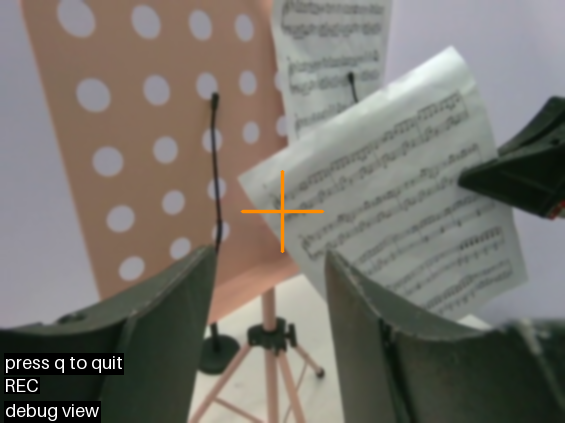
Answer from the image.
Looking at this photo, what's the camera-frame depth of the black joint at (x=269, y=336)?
0.48 metres

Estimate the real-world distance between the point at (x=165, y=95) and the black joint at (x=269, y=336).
0.35 metres

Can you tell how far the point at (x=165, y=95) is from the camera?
0.25 metres

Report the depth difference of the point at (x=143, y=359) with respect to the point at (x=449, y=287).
-0.27 metres

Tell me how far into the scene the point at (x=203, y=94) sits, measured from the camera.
0.27 metres

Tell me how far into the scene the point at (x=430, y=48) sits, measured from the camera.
0.87 metres

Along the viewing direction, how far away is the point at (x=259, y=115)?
0.32 metres

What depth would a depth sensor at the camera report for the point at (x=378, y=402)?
0.07 metres

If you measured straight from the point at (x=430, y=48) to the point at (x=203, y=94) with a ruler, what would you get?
0.82 metres

